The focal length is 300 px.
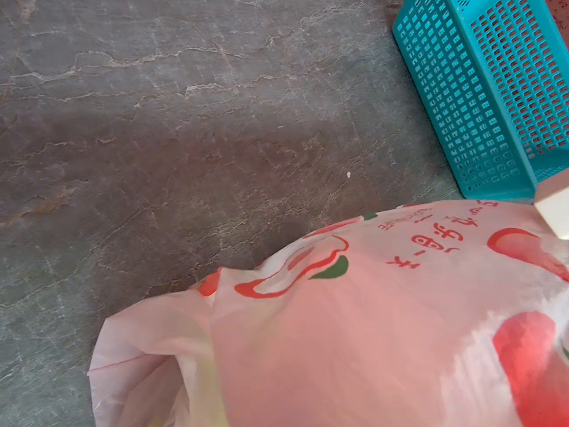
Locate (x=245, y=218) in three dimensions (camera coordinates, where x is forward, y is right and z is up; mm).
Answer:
(297, -38, -5)

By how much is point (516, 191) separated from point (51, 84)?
49.4 centimetres

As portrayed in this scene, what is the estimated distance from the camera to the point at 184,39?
321mm

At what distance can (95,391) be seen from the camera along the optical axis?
20.2 cm

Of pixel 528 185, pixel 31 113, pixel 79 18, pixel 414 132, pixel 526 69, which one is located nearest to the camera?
pixel 31 113

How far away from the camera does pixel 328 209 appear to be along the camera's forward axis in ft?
1.114

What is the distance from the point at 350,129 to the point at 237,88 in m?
0.148

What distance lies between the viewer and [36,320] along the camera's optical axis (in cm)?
21.3

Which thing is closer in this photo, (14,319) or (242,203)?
(14,319)

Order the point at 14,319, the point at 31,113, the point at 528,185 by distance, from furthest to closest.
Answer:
the point at 528,185 > the point at 31,113 > the point at 14,319

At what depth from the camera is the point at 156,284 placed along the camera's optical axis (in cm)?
24.9

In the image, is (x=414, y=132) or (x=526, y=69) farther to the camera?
(x=526, y=69)

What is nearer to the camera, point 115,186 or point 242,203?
point 115,186

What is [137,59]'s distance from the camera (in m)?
0.294

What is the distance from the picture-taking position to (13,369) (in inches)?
7.92

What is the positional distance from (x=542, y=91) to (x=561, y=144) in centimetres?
8.7

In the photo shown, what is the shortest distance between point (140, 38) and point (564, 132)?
624 mm

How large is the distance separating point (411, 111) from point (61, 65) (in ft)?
1.377

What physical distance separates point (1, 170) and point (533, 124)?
0.706 m

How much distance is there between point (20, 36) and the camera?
25.8 cm

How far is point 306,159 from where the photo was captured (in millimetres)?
345

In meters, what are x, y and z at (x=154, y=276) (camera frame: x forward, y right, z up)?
(0.251, -0.109, -0.050)

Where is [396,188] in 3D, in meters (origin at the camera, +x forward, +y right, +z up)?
(0.392, 0.148, 0.030)
